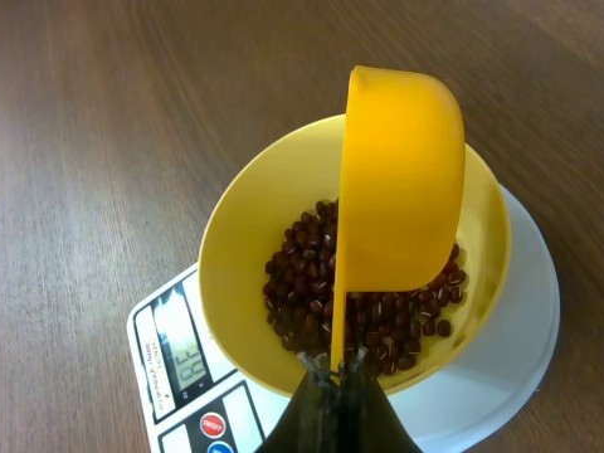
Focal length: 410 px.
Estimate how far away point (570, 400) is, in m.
0.183
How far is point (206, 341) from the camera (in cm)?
21.8
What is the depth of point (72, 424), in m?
0.238
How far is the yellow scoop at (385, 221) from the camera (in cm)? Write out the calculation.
Real size ≈ 3.3 cm
Opposite edges: (339, 218), (457, 226)
Size in pixels = √((457 - 339)² + (226 - 218)²) = 118 px
Distance from the camera = focal length × real size / size in pixels = 410 × 3.3 / 118 = 11.5 cm
